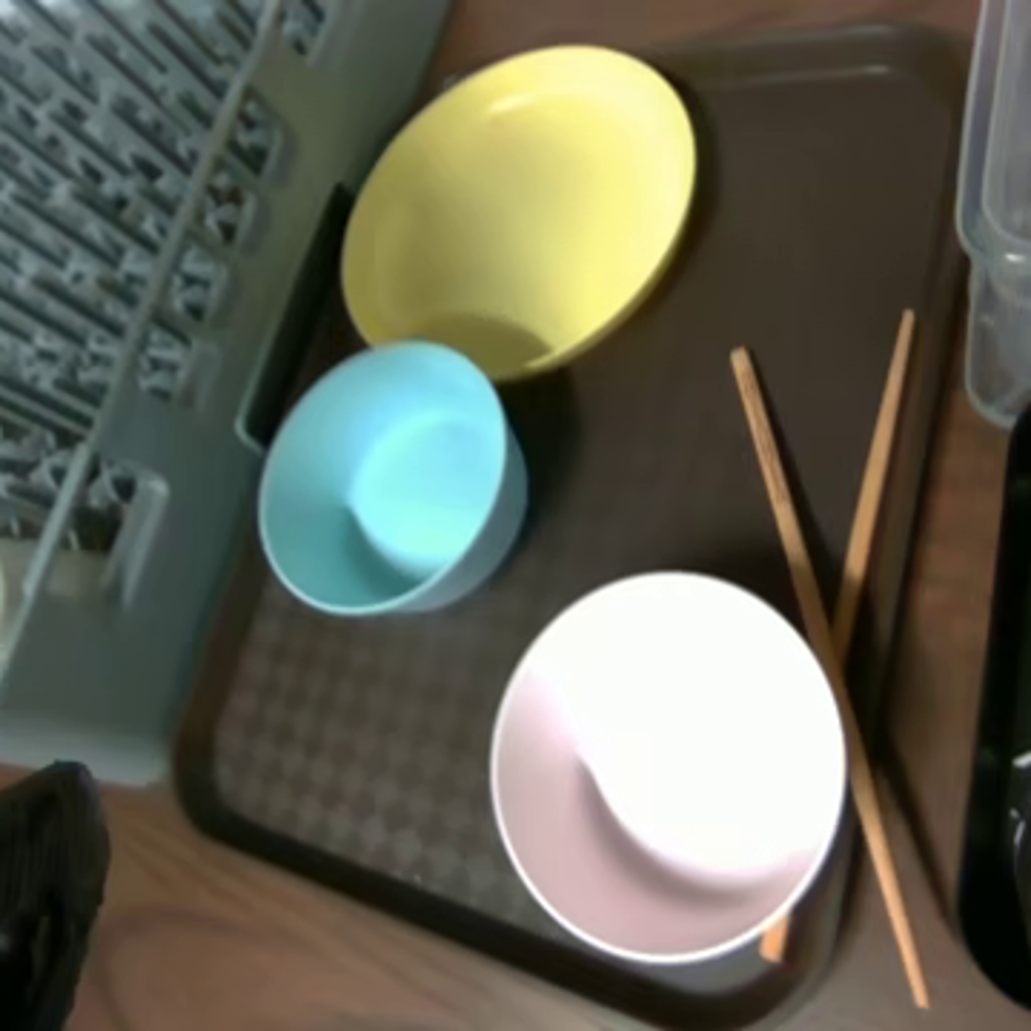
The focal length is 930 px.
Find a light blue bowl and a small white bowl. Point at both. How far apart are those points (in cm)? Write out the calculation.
Light blue bowl: pixel (396, 468), depth ≈ 43.5 cm
Small white bowl: pixel (668, 740), depth ≈ 34.0 cm
Difference in the image plane ≈ 15.5 cm
Depth difference = 43.5 - 34.0 = 9.5 cm
Straight-line distance = sqrt(difference in the image plane^2 + depth difference^2) = sqrt(15.5^2 + 9.5^2) = 18.2 cm
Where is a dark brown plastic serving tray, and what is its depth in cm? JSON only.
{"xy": [333, 748], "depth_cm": 40.3}
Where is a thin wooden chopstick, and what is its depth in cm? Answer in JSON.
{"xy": [912, 969], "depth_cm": 28.5}
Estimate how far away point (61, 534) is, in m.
0.381
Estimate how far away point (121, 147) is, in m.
0.587
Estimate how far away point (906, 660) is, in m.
0.320
